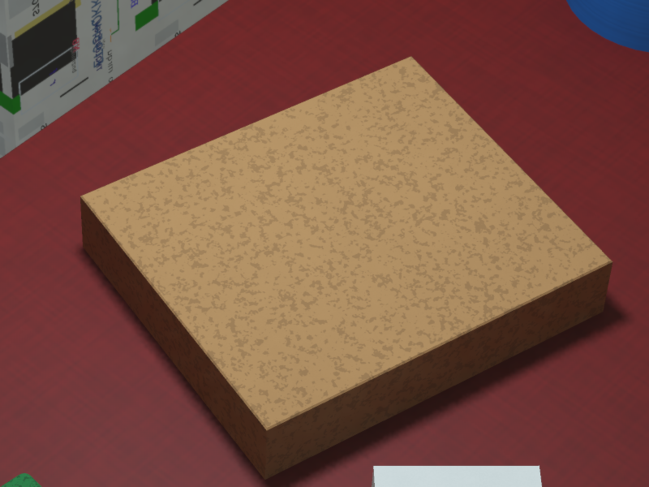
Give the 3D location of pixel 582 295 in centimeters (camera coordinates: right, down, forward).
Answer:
(12.5, 2.5, 111.2)

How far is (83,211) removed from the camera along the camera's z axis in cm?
112.8

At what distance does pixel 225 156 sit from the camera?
3.758 feet

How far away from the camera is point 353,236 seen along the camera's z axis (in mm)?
1112

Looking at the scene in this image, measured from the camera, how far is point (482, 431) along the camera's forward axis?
108.2 cm

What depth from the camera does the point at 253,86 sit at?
48.67 inches

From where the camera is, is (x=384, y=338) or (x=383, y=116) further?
(x=383, y=116)

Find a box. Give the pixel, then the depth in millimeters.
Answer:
(341, 262), 1100 millimeters

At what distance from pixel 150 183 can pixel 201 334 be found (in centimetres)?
10.1

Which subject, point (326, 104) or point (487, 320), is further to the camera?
point (326, 104)

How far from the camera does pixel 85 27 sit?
7.408 ft

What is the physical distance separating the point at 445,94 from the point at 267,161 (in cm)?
10.5

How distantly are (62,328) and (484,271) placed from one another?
206mm

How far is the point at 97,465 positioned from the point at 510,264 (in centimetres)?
21.9

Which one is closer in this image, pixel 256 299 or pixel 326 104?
pixel 256 299

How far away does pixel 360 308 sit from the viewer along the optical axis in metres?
1.081

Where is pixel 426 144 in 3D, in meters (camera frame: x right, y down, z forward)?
(0.051, -0.050, 1.157)

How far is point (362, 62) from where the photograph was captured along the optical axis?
125.3cm
